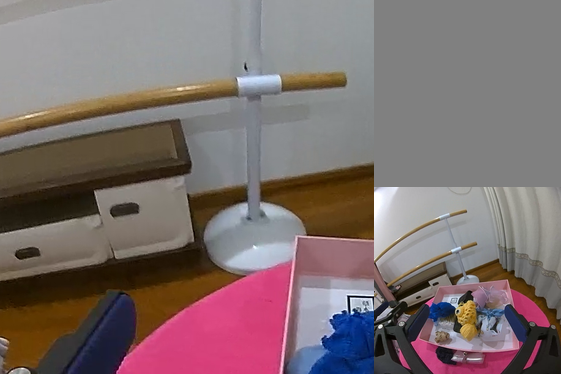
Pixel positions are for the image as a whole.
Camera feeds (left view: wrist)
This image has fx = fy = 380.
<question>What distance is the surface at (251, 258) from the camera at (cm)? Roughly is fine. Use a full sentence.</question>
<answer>The camera is separated from the surface at (251, 258) by 132 cm.</answer>
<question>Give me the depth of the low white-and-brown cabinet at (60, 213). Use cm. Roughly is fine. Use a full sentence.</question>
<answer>The low white-and-brown cabinet at (60, 213) has a depth from the camera of 119 cm.</answer>
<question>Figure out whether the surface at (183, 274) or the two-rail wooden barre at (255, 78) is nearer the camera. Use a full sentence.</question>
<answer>Of the surface at (183, 274) and the two-rail wooden barre at (255, 78), the one nearer the lens is the two-rail wooden barre at (255, 78).</answer>
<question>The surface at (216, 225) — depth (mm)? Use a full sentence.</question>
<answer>The range from the camera to the surface at (216, 225) is 1468 mm.</answer>
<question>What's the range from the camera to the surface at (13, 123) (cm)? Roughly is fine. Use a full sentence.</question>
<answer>In camera coordinates, the surface at (13, 123) has a depth of 100 cm.</answer>
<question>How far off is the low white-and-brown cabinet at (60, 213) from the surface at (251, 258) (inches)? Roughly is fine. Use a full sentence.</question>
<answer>As the crow flies, the surface at (251, 258) to the low white-and-brown cabinet at (60, 213) is 26 in.</answer>
